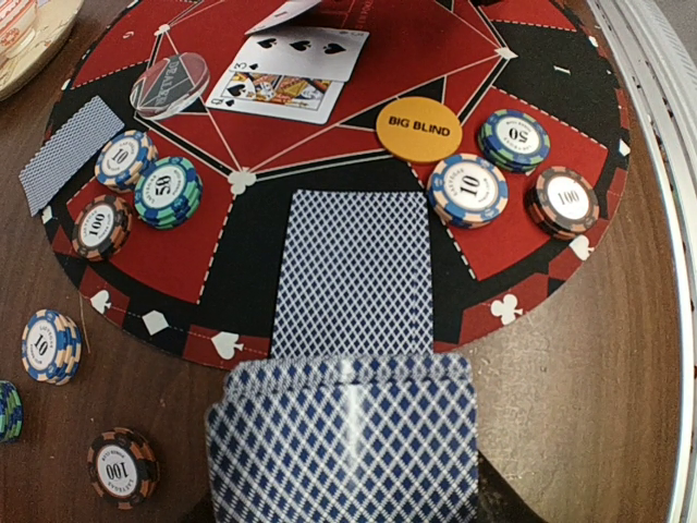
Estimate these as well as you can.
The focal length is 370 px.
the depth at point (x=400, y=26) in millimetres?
230 millimetres, roughly.
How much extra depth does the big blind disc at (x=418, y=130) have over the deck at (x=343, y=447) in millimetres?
About 127 millimetres further away.
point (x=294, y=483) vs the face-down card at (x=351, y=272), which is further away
The face-down card at (x=351, y=272), by depth.
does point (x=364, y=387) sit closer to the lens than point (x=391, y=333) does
yes
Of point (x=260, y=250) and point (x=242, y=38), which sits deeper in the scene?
Probably point (x=242, y=38).
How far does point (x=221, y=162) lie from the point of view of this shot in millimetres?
The depth is 193 millimetres.
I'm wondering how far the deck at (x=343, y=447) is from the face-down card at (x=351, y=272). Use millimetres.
Roughly 108 millimetres in a straight line.
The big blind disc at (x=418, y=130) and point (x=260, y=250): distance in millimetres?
Around 107 millimetres.
